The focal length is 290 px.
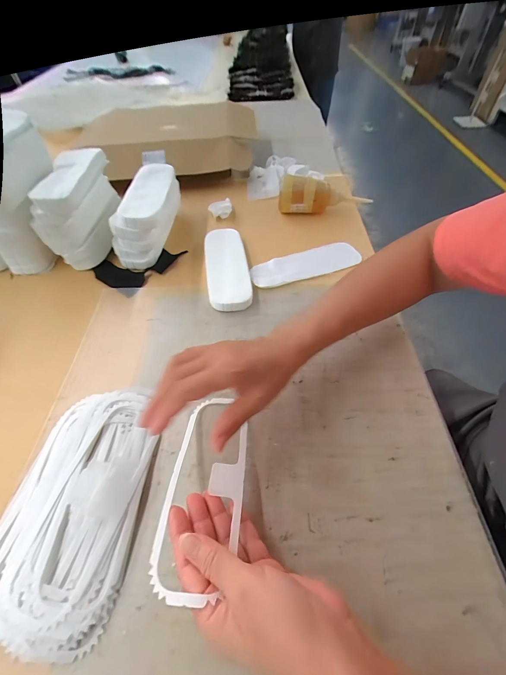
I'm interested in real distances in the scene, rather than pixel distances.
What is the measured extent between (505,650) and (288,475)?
0.20 meters

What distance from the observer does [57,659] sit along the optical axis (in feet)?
0.74

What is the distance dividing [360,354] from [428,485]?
161 millimetres

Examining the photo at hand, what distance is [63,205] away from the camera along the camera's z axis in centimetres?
42.1

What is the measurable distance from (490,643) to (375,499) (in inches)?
4.50

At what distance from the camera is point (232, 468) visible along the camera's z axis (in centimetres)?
28.9

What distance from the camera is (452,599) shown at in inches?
9.29

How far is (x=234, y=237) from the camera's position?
19.79 inches

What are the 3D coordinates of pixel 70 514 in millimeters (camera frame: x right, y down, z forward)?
(-169, 163, 269)

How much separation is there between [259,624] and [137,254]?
481mm

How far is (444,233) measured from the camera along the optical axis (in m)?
0.32

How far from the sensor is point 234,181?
665 millimetres

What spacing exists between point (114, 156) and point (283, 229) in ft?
1.43

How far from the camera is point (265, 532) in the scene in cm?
27.4

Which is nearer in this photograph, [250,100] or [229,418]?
[229,418]

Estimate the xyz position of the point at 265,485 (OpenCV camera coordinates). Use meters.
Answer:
(0.013, 0.151, 0.298)

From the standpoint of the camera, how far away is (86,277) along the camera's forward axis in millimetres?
496

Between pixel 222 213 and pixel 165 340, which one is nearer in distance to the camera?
pixel 165 340

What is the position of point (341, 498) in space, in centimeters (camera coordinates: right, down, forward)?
(8.7, 15.9, 28.7)

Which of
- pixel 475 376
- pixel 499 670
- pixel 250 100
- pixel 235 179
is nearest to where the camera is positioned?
pixel 499 670

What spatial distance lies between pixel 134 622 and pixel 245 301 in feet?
1.17

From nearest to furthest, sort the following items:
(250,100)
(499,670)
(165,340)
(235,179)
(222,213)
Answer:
(499,670) < (165,340) < (222,213) < (235,179) < (250,100)

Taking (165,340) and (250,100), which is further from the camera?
(250,100)
